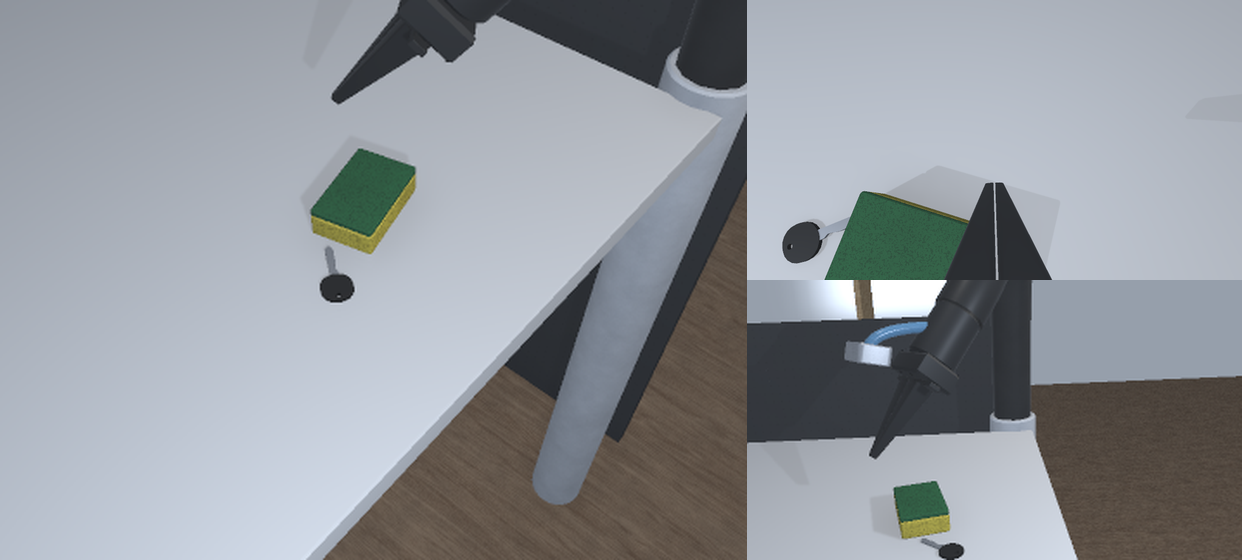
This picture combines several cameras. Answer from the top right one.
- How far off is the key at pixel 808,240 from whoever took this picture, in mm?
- 183 mm
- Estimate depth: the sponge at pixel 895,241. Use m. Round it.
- 0.15 m
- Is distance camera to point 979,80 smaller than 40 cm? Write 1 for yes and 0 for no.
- 1
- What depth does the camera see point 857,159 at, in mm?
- 200 mm
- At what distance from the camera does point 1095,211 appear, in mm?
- 176 mm
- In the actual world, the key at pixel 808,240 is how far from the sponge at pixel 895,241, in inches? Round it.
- 3 in
